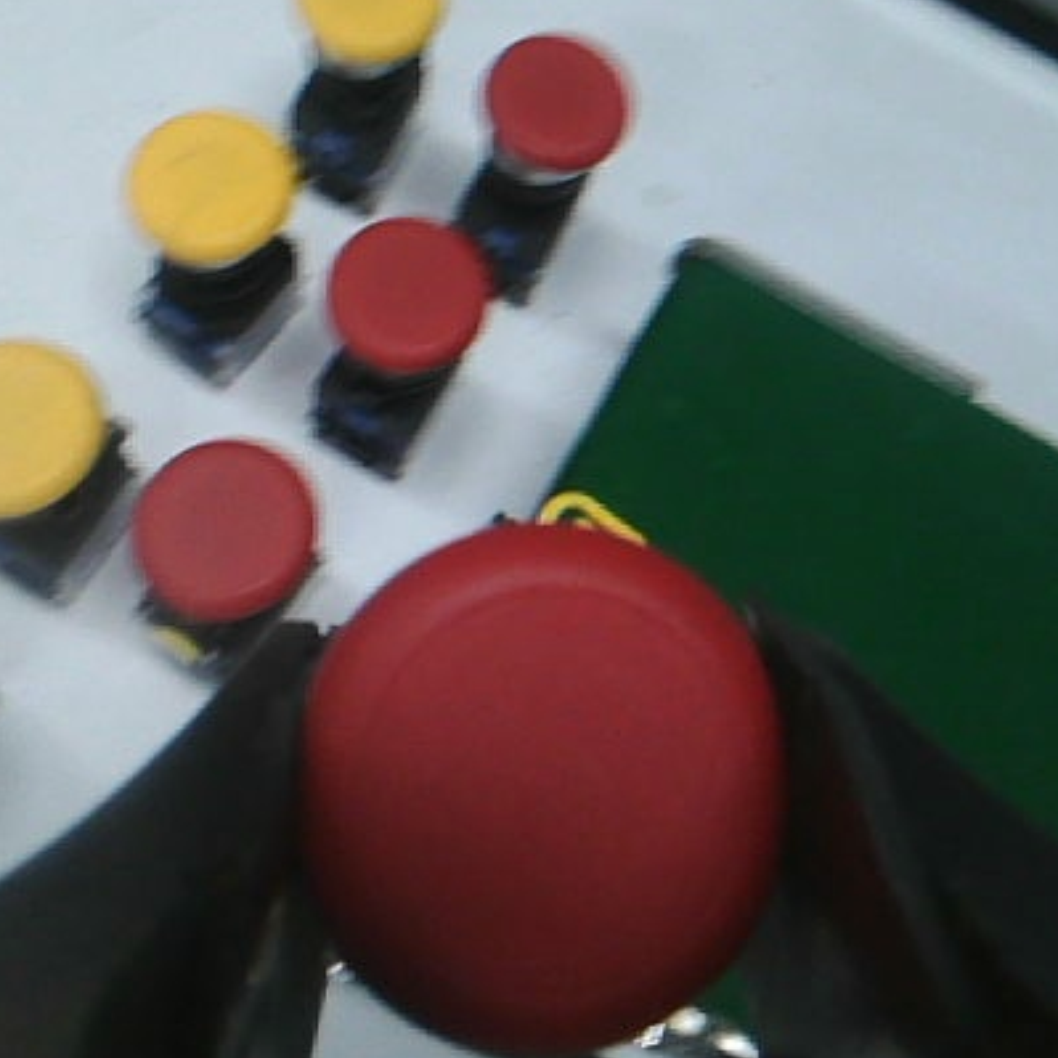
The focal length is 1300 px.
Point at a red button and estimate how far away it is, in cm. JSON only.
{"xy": [544, 751], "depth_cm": 9.6}
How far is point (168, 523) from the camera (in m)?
0.27
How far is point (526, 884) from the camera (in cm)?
9.4
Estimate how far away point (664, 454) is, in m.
0.30
